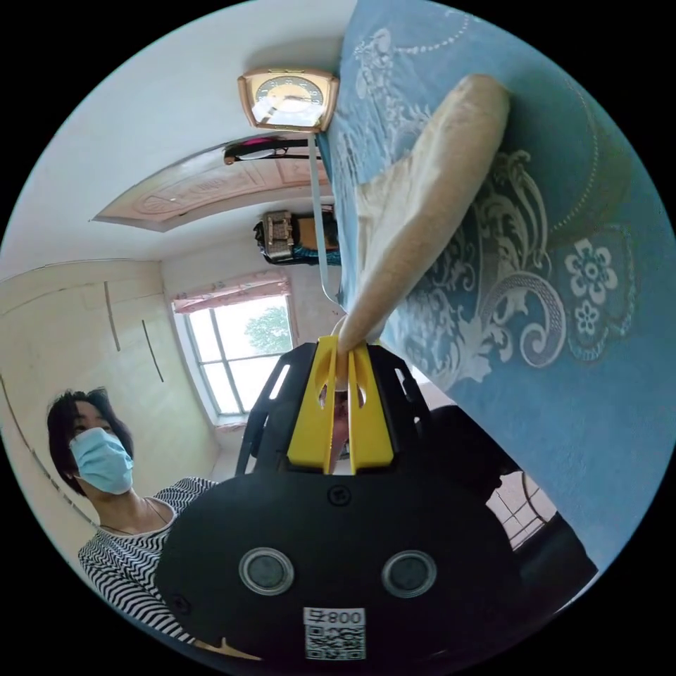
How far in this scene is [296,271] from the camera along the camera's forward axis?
12.128ft

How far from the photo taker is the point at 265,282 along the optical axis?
3641mm

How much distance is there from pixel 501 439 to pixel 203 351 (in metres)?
5.46

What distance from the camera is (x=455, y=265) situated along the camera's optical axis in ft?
0.82

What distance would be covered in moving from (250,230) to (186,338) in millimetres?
2981

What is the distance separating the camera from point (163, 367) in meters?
3.27

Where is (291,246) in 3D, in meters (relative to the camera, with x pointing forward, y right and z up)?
(2.691, -0.737, 1.426)

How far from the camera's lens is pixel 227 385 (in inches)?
183.78

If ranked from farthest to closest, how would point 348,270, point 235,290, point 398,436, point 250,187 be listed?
point 235,290, point 250,187, point 348,270, point 398,436

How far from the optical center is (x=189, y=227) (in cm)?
216.1

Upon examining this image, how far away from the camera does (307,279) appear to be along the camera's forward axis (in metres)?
3.78

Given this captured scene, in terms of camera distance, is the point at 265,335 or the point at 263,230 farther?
the point at 265,335

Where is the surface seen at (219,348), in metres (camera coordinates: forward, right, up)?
(4.238, -2.926, -0.134)

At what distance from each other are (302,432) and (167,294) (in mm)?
5268

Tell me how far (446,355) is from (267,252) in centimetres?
299.0

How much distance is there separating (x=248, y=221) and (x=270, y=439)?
3595mm

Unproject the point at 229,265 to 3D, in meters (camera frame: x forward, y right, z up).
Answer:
(3.451, -2.261, 1.554)

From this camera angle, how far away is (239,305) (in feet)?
12.89

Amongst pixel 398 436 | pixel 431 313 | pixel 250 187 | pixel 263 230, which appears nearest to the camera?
pixel 398 436

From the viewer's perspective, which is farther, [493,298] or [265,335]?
[265,335]

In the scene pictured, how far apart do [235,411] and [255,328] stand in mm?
2639

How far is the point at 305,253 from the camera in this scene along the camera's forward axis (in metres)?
2.88
